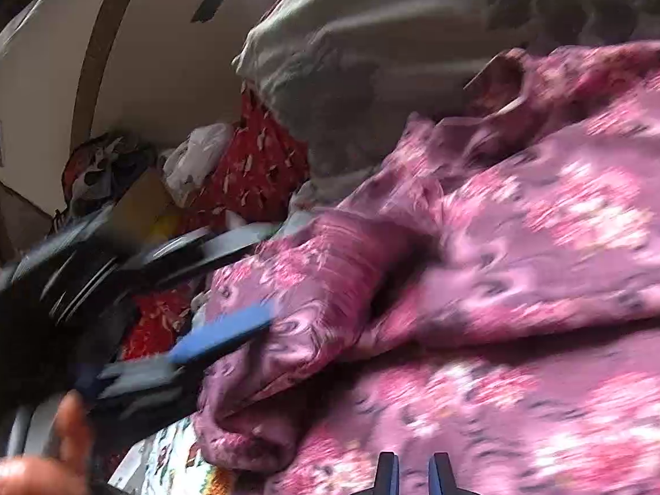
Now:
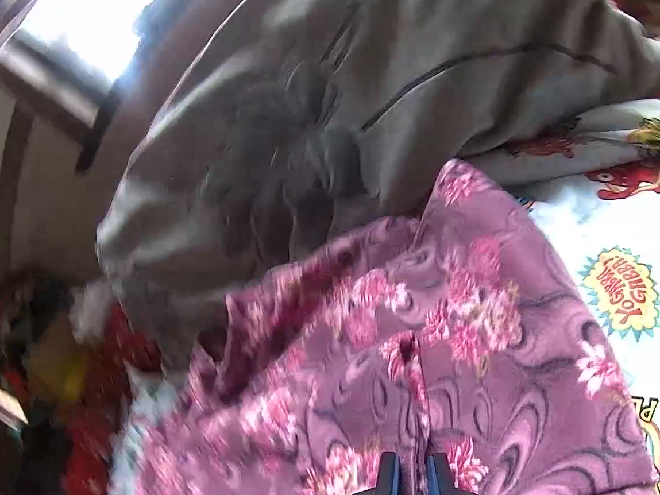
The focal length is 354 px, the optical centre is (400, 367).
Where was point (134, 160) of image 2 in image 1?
out of view
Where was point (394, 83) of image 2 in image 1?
out of view
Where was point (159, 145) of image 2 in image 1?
out of view
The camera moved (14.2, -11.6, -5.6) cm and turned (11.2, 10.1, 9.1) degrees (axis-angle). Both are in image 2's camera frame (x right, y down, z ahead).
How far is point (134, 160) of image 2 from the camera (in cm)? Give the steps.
Same point in image 1: out of view, so can't triangulate
Estimated depth ≈ 22.8 cm
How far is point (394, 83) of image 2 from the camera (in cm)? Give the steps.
Same point in image 1: out of view, so can't triangulate
Estimated depth ≈ 14.6 cm
